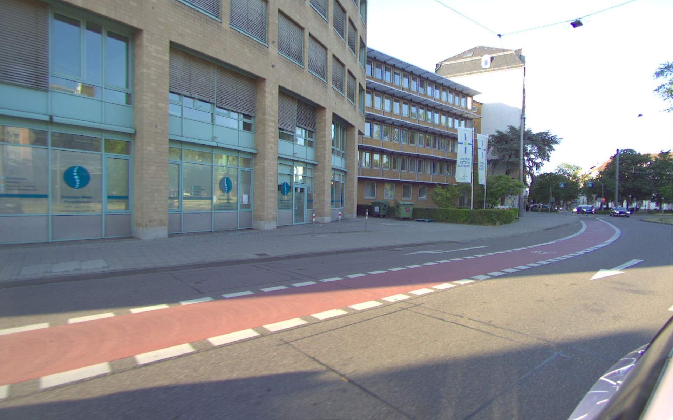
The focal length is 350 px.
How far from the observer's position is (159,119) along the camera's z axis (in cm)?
1207

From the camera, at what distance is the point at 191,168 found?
548 inches

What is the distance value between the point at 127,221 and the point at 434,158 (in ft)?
123

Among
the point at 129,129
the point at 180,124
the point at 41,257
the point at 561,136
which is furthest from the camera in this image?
the point at 561,136

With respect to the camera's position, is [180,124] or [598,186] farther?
[598,186]

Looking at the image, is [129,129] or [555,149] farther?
[555,149]

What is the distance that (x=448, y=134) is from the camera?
1767 inches

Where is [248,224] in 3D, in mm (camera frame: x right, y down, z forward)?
(-3911, 831, 16324)

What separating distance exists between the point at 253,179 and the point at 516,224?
61.6 feet

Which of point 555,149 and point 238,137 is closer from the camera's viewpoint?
point 238,137

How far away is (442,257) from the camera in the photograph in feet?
34.4

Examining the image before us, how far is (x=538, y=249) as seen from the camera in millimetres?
12774

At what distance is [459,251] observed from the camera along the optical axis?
12092 mm

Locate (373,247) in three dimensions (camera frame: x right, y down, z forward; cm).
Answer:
(151, 143, 1251)

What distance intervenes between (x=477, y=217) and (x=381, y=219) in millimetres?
6667

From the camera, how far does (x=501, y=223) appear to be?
81.9 feet

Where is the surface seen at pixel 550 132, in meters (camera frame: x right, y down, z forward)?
(26.36, -8.56, 42.00)

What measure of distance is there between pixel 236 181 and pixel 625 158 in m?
88.3

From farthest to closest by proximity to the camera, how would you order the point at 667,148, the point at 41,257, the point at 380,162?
the point at 667,148 > the point at 380,162 > the point at 41,257

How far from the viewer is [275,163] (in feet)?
54.7

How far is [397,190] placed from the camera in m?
39.4

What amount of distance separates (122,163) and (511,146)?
41.6m

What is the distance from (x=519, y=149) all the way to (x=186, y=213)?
4033 cm
